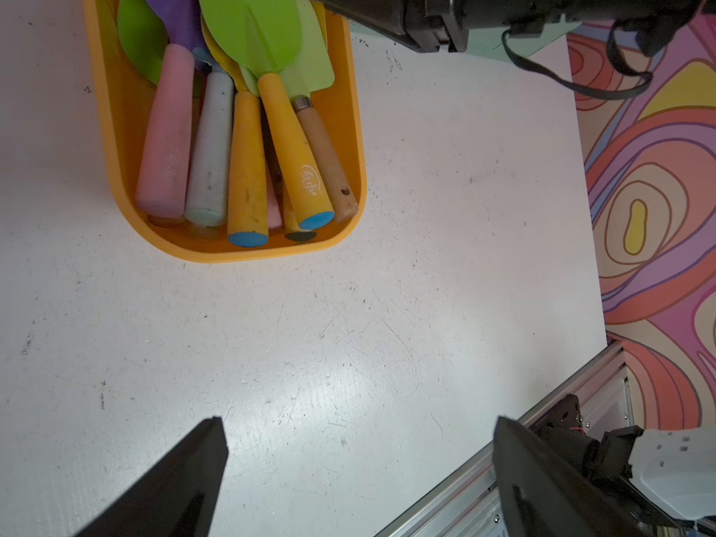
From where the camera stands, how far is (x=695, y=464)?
11.29 inches

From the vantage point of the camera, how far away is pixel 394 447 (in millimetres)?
338

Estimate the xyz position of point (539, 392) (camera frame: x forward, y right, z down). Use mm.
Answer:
(476, 274, 175)

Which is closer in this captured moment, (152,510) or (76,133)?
(152,510)

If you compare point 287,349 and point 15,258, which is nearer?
point 15,258

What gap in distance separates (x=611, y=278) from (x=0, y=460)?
0.842 metres

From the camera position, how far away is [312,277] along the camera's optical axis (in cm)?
29.2

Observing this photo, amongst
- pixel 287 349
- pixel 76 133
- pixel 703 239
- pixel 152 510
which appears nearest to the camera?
pixel 152 510

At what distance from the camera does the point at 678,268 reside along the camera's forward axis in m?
0.535

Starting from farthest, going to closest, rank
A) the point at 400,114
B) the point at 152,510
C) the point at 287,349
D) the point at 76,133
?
the point at 400,114, the point at 287,349, the point at 76,133, the point at 152,510

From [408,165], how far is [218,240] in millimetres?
228

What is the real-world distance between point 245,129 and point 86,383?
0.191 metres

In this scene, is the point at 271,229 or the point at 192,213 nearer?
the point at 192,213

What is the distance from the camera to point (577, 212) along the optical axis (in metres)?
0.549

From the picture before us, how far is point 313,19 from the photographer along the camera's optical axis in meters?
0.236

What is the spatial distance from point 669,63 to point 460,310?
52.2cm

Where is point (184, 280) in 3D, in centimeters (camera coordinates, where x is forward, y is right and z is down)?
(23.8, -13.3, 0.9)

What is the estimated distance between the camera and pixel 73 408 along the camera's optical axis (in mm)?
204

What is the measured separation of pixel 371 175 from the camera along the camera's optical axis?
1.076ft

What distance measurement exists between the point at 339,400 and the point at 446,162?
0.286 metres

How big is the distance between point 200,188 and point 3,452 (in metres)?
0.188

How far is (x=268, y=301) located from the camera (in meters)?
0.271

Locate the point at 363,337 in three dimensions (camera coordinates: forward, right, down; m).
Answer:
(0.320, 0.006, 0.066)
